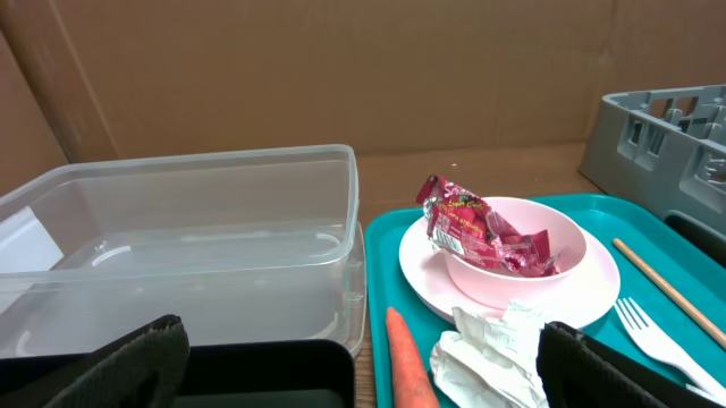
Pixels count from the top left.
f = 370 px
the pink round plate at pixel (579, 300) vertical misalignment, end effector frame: Down 12.0 centimeters
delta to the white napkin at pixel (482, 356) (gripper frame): Right 7.8 centimeters / down 12.0 centimeters / forward 10.0 centimeters
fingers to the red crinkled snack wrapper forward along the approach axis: 21.3 centimeters
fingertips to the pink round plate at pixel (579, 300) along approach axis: 15.3 centimeters
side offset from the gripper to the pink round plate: Right 16.8 centimeters
